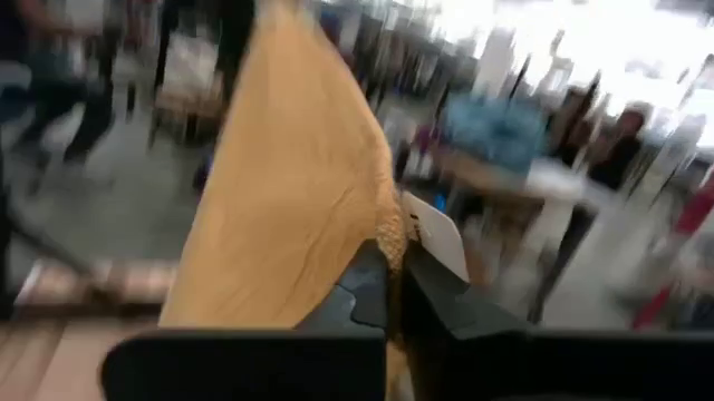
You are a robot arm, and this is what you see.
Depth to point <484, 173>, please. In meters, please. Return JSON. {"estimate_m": 1.68}
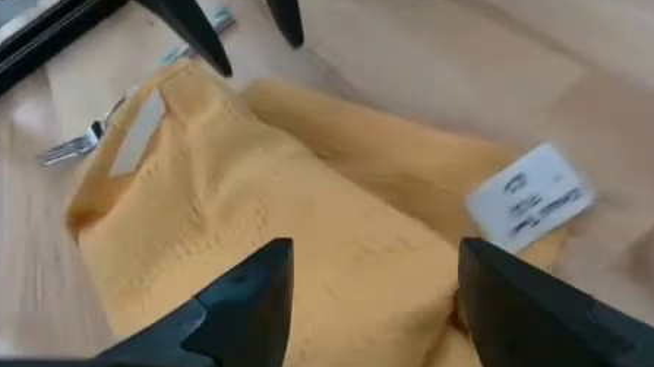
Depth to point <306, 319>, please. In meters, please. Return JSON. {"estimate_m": 0.22}
